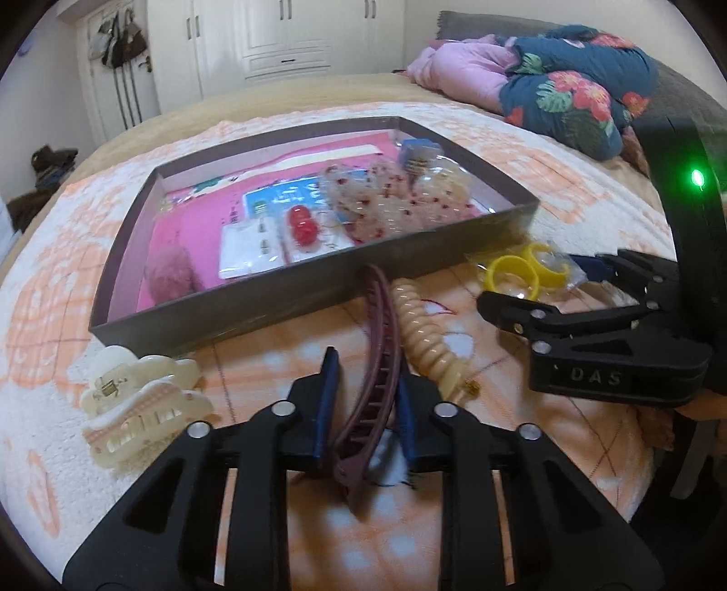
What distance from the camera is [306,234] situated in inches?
6.57

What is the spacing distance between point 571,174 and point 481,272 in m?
0.342

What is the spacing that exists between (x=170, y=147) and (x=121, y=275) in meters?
0.411

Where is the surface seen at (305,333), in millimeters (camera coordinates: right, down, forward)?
(-29, 22, 138)

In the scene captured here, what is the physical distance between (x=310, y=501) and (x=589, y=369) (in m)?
0.114

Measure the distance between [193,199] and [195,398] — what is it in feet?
0.723

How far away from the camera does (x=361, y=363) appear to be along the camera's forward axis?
12.7cm

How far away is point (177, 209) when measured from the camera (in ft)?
0.735

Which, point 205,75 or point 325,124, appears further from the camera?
point 205,75

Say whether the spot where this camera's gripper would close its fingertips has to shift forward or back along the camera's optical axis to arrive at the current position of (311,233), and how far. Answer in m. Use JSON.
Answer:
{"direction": "forward", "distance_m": 0.037}

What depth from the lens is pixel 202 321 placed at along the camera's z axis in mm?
118

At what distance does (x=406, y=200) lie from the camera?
0.178 m

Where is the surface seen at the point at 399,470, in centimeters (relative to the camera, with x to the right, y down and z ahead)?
(1.4, 7.0, 9.2)

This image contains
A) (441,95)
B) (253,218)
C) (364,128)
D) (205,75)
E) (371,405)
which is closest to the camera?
(371,405)

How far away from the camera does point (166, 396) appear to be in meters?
0.084

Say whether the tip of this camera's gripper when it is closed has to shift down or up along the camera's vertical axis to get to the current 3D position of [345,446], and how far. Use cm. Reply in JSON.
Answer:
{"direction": "down", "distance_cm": 1.8}

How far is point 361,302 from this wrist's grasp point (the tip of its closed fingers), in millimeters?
36

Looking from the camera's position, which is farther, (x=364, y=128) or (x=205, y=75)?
(x=205, y=75)

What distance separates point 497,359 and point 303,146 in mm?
289

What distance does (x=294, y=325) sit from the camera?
14.1 cm

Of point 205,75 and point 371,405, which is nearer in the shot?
point 371,405

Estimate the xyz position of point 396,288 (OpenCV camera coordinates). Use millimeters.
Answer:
(18, -1, 145)

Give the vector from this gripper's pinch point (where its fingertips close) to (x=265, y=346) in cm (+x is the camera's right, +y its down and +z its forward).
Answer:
(-4.8, -0.6, 0.1)

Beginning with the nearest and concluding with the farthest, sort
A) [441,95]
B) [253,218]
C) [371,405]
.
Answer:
[371,405] → [253,218] → [441,95]

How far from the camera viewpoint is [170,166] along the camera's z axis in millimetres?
231

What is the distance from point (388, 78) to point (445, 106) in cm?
89.2

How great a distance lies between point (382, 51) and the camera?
6.608 ft
